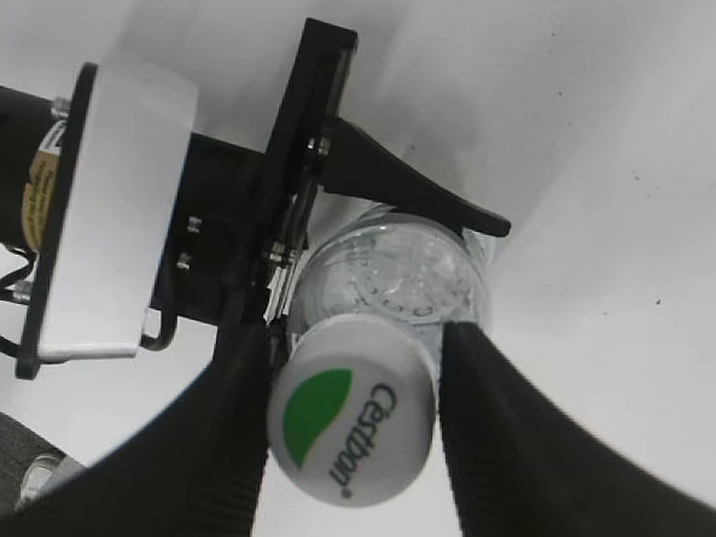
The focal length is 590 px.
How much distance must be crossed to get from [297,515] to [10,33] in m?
0.305

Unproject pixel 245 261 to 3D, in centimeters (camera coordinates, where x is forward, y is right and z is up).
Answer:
(20.0, -3.8, 0.2)

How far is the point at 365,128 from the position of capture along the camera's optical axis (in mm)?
290

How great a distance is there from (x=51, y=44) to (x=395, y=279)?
10.08 inches

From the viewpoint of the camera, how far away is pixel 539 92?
0.890ft

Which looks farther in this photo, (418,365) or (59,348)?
(59,348)

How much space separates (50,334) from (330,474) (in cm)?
8.0

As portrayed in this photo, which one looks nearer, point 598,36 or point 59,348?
point 59,348

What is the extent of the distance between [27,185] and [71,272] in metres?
0.085

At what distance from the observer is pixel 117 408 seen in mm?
345

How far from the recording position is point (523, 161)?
278mm

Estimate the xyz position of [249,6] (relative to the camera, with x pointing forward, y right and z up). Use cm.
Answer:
(29.1, -5.4, 13.0)

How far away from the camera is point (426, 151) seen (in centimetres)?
28.6

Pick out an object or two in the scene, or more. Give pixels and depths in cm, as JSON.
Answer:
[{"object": "cap", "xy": [351, 424], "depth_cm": 11.4}]

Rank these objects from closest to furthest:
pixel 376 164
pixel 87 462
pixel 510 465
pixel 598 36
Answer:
pixel 510 465
pixel 376 164
pixel 598 36
pixel 87 462

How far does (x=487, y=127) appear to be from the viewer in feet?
0.914

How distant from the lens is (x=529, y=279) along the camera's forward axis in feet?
0.941

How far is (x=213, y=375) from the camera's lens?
9.6 centimetres
